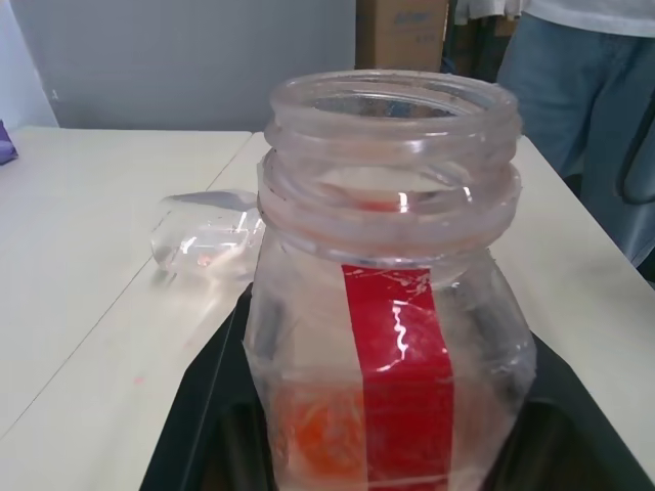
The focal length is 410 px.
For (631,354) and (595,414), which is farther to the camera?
(631,354)

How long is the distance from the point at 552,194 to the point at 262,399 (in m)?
0.444

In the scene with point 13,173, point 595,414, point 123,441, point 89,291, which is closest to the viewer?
point 595,414

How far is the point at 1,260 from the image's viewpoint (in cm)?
35.5

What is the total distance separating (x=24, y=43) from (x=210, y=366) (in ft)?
2.852

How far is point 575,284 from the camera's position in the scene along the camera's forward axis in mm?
303

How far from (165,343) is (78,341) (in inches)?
2.43

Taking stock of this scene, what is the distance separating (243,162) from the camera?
1.729 feet

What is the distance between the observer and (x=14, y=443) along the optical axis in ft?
0.698

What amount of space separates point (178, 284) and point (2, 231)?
223 mm

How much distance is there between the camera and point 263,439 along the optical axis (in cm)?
6.3

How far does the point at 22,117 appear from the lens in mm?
688

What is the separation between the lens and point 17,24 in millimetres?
663

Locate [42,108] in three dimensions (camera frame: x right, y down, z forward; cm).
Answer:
(-52.3, -25.0, 72.9)

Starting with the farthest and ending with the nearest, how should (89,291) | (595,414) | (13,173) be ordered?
1. (13,173)
2. (89,291)
3. (595,414)

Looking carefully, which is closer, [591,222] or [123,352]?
[123,352]

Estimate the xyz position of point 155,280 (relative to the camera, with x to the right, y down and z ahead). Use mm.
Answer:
(-140, 28, 324)

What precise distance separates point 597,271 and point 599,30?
57.0 centimetres

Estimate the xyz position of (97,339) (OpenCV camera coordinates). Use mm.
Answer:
(-158, 64, 274)

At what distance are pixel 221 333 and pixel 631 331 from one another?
0.294 m

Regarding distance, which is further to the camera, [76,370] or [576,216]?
[576,216]

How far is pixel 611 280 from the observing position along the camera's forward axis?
0.308 metres

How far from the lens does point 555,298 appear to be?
11.44 inches
